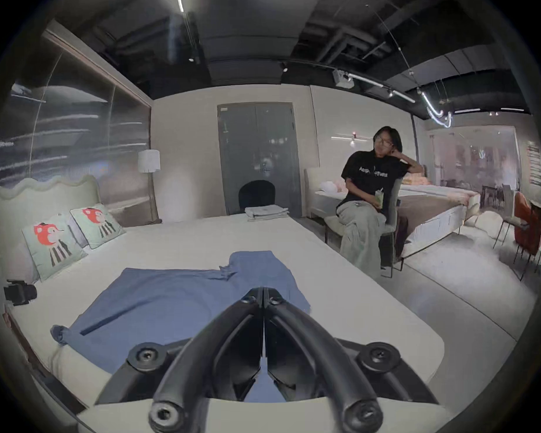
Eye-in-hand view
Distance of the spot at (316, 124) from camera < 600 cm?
Yes
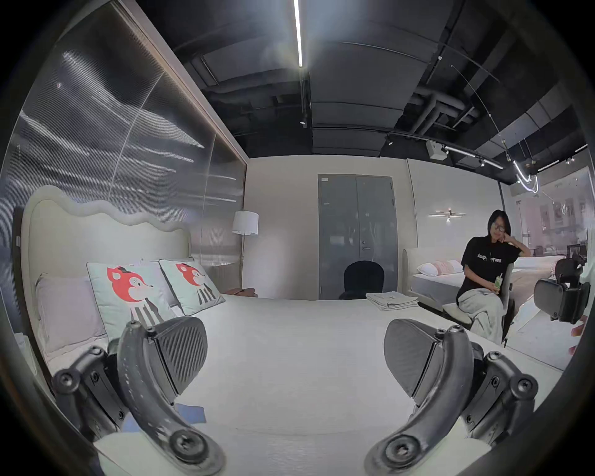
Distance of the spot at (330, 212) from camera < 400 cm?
Yes
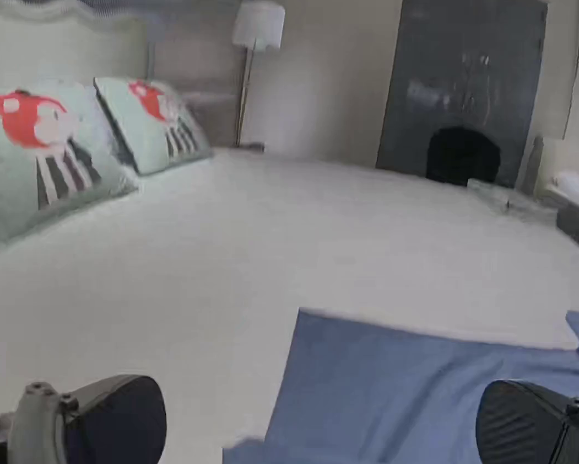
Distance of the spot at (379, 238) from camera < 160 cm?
Yes
